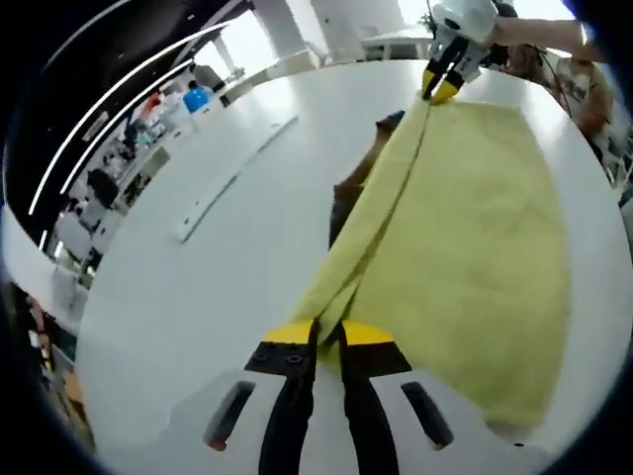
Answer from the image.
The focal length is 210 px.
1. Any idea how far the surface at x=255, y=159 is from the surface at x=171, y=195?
It's about 24.4 cm.
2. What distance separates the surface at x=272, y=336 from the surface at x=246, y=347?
6.5 cm
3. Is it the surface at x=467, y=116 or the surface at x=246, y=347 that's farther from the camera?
The surface at x=467, y=116 sits farther back.
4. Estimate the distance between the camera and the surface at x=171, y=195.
Estimated at 36.6 cm.
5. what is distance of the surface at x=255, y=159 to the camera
Roughly 29.5 cm.
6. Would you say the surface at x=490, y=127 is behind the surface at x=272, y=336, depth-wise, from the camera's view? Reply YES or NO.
YES.
